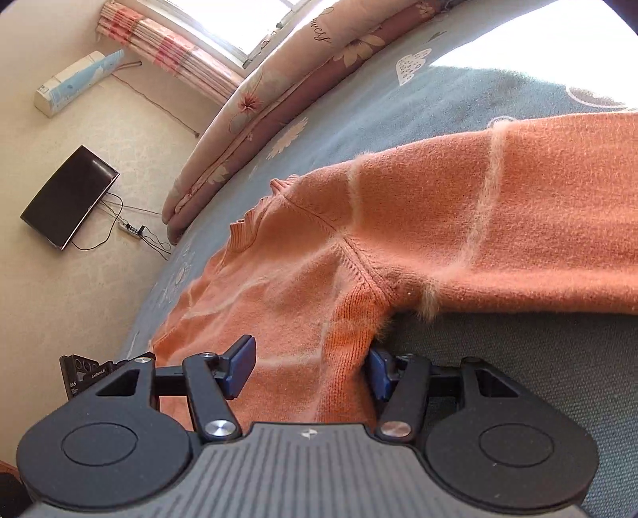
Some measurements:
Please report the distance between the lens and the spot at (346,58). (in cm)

61.4 cm

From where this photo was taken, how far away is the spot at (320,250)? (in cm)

22.7 cm

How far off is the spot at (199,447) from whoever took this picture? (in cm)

5.3 cm

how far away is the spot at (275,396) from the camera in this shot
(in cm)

18.5 cm

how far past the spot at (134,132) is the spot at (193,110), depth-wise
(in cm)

33.1 cm

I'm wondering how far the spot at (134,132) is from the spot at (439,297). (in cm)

273.1 cm

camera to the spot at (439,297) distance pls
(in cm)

11.5 cm

